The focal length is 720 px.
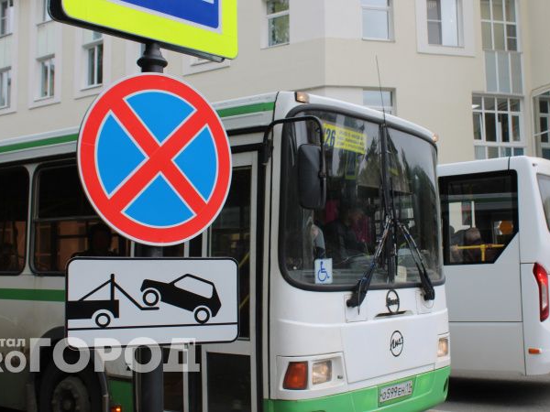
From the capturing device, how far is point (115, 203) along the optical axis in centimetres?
294

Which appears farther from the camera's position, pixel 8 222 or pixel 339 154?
pixel 8 222

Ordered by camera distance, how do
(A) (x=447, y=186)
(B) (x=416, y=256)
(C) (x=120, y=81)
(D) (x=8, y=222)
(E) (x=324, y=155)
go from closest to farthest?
(C) (x=120, y=81), (E) (x=324, y=155), (B) (x=416, y=256), (D) (x=8, y=222), (A) (x=447, y=186)

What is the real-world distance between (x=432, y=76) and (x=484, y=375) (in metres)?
14.7

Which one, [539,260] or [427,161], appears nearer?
[427,161]

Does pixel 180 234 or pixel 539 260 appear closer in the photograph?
pixel 180 234

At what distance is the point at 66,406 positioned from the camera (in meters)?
6.02

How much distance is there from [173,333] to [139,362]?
22 centimetres

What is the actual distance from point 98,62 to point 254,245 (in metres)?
24.5

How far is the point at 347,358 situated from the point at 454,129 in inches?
766

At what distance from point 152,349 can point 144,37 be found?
138 cm

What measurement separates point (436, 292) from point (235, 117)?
2.23 m

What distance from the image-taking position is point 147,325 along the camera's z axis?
3074 millimetres

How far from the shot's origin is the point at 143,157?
10.2 ft

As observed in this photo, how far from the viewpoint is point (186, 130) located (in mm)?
3228

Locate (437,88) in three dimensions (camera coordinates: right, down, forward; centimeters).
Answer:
(526, -381, 2307)

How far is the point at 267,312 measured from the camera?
4.75 m

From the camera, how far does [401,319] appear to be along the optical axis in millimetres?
5361

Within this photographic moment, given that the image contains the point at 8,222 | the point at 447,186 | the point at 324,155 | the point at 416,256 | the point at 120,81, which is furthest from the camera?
the point at 447,186

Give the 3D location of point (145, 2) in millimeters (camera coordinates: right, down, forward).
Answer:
(-579, -913, 3264)

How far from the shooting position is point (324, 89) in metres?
21.7

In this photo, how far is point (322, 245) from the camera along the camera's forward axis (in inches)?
196

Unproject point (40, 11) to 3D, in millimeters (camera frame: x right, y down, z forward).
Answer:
(-9643, -8036, 30322)
